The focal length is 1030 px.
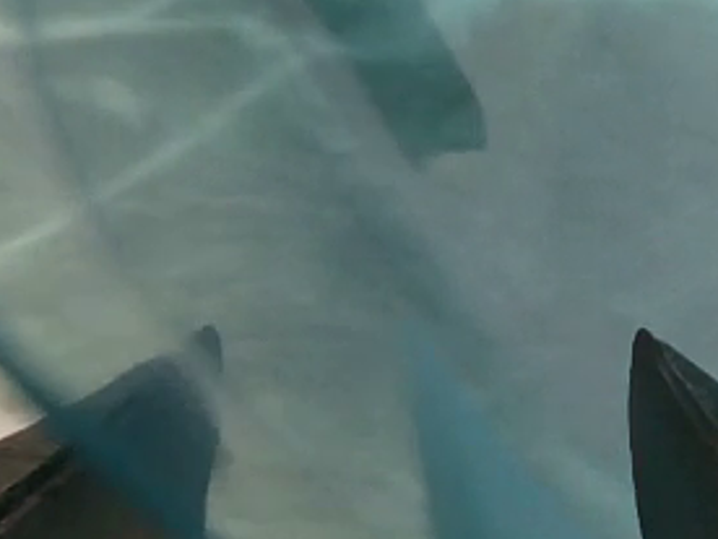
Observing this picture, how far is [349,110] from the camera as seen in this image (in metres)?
0.173

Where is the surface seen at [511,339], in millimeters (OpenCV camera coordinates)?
(30, 14, 203)

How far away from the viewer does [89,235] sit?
17.6 cm

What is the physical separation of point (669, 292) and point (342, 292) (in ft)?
0.222

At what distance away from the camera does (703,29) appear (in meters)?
0.176

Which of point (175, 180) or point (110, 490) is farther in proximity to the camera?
point (175, 180)

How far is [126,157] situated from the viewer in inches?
6.71

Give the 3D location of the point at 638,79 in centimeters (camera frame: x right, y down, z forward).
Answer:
(5.0, -3.4, 17.9)

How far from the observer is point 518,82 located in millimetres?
176

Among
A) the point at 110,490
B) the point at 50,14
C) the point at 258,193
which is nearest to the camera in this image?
the point at 110,490

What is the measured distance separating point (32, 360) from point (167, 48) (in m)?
0.062

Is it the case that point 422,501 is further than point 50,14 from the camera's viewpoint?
Yes

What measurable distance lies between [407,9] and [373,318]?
0.060 meters

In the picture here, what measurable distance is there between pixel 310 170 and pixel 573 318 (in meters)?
0.064

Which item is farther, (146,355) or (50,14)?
(146,355)

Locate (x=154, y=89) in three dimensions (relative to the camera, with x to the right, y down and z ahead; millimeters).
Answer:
(-32, -29, 165)

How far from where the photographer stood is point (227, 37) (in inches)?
6.43

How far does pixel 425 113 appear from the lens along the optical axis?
0.175 m

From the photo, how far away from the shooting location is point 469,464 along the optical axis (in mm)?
217

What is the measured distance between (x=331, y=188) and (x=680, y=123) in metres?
0.066

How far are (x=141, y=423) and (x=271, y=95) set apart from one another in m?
0.071

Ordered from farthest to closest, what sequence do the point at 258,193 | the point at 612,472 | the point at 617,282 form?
the point at 612,472, the point at 617,282, the point at 258,193

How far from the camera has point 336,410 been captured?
0.668 feet
